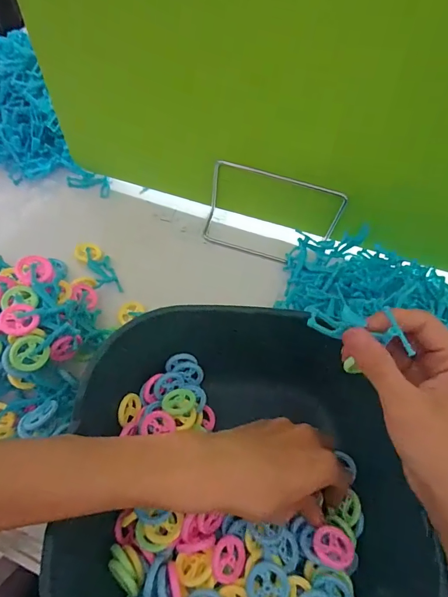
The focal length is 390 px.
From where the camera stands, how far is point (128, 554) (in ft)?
0.928

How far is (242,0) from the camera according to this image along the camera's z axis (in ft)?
1.402

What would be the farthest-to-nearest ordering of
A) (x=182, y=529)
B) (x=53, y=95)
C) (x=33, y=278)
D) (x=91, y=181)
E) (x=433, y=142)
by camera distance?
(x=91, y=181) > (x=433, y=142) > (x=53, y=95) > (x=33, y=278) > (x=182, y=529)

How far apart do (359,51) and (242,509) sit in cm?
50.0

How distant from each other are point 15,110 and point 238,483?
1.702 feet

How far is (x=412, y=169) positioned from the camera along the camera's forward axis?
0.472 meters

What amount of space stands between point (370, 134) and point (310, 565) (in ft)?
1.523

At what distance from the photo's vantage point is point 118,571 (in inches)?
10.85

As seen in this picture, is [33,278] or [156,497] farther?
[33,278]

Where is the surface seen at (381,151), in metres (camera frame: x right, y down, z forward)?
(0.196, -0.184, 0.482)

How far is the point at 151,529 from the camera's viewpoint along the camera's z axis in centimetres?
28.4

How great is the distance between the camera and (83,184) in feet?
1.650

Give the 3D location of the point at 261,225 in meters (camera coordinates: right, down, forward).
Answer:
(0.046, -0.091, 0.484)

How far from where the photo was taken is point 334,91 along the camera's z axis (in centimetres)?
47.5

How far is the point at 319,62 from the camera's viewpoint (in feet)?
1.526

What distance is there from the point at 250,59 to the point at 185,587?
0.523m

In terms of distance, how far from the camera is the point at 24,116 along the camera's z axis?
490mm

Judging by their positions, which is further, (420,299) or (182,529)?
(420,299)

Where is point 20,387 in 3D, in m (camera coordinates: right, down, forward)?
(-0.177, 0.077, 0.336)

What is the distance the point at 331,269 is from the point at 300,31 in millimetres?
283

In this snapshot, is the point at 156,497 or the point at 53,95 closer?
the point at 156,497

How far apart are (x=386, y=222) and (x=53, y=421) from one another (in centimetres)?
44.3

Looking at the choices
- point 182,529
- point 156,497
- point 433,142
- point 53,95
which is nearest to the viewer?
point 156,497
